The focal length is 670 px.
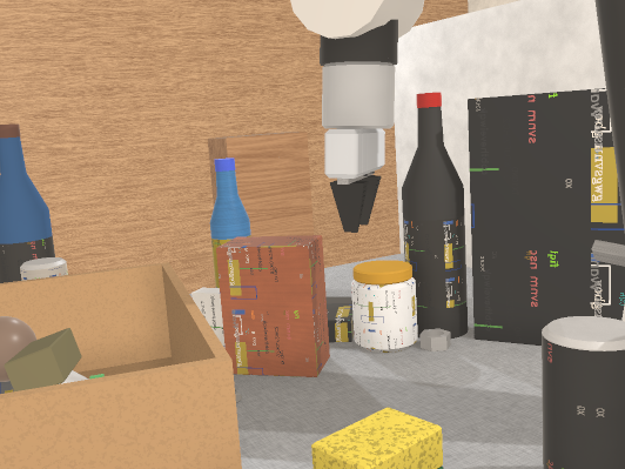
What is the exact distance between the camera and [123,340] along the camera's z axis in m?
0.81

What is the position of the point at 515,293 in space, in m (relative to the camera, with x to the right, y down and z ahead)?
(0.238, 0.069, 0.800)

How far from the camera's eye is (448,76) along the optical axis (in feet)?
3.90

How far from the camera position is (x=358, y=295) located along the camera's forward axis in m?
0.81

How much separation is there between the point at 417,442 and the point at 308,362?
25.1cm

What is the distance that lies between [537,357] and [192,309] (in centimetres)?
39.9

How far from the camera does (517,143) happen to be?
0.77 meters

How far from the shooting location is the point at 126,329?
2.652 feet

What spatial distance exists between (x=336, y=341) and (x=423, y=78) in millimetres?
600

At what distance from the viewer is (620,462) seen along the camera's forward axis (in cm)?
46.1

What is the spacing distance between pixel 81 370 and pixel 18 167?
28.0 centimetres

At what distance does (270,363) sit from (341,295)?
34.0cm

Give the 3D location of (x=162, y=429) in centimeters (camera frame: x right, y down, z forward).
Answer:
(-10.2, 13.3, 45.8)

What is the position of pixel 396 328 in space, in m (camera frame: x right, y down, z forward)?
(0.099, 0.111, 0.797)

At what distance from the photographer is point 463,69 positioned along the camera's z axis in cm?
115.2

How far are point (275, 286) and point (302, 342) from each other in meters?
0.07

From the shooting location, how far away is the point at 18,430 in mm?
427

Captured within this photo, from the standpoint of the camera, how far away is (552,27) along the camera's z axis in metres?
0.98
